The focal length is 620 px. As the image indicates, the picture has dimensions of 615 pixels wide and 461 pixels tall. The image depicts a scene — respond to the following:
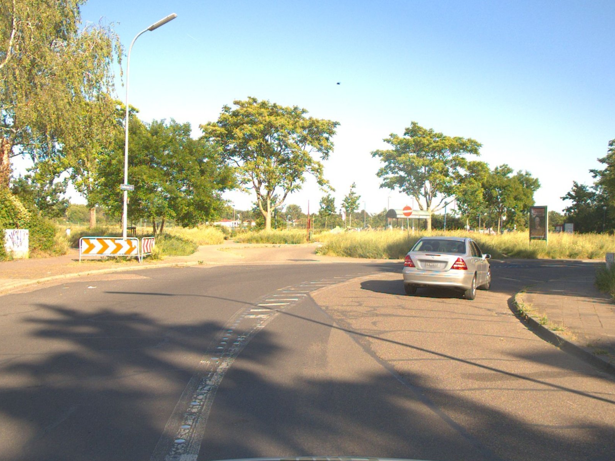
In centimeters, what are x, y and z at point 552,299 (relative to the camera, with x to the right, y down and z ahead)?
(552, 148, 1411)

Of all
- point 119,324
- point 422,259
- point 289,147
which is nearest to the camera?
point 119,324

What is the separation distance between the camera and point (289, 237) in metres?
51.9

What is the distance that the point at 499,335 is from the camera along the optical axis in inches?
384

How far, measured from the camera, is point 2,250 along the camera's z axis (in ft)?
72.6

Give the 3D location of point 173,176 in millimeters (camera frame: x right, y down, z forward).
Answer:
(-6719, -2586, 30901)

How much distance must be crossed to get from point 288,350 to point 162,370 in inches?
73.8

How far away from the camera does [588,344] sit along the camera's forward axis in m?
8.70

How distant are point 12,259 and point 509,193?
55.6m

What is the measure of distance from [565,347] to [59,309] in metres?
8.67

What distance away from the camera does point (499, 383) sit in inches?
251

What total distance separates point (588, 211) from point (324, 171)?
35504 mm

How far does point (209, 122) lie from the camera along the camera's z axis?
54080 mm

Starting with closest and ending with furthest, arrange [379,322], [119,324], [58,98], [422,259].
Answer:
[119,324]
[379,322]
[422,259]
[58,98]

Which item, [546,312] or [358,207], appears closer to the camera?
[546,312]

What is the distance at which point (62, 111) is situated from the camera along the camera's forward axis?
23.2m

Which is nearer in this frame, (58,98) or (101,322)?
(101,322)

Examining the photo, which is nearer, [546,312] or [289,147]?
[546,312]

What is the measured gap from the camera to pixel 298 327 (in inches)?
382

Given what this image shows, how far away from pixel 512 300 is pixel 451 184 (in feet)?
168

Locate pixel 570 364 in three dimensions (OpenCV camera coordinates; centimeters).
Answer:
(319, 155, 759)

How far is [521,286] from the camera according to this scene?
1878cm

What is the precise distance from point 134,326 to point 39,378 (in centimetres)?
305
